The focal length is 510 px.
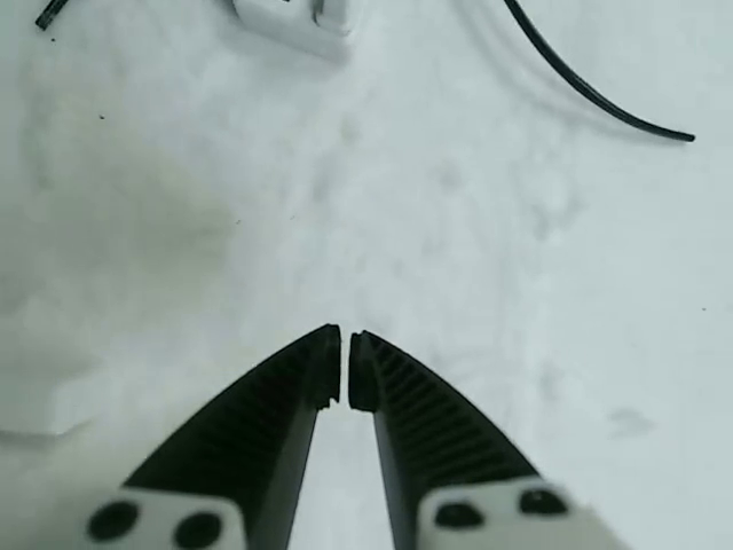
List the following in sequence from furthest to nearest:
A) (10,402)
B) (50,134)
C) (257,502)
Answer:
(50,134)
(10,402)
(257,502)

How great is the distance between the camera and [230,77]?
213 mm

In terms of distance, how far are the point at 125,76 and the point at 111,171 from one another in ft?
0.128

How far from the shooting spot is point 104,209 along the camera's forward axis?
0.211 meters

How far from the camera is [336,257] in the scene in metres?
0.217

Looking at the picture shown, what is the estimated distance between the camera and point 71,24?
20.9 cm

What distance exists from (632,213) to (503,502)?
0.605ft

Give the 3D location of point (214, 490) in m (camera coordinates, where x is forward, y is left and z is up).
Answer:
(0.081, 0.026, -0.034)

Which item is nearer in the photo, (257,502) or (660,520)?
(257,502)

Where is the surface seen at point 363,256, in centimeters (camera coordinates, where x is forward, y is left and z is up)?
(21.8, 0.6, 0.8)

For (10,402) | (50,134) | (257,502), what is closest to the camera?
(257,502)

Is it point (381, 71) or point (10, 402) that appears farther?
point (381, 71)

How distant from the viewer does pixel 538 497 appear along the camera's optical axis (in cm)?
7.8

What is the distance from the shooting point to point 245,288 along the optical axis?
21.5 cm

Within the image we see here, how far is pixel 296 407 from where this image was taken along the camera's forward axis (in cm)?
10.5

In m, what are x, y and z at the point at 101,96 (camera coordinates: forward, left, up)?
(0.210, 0.112, 0.072)

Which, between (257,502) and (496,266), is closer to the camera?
(257,502)

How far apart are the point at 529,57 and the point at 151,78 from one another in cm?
15.8

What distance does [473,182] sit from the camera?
0.221 meters

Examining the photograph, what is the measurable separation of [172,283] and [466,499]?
0.554ft

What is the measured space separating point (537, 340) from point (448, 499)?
155 millimetres

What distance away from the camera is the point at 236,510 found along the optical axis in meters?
0.075

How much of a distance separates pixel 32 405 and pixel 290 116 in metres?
0.144
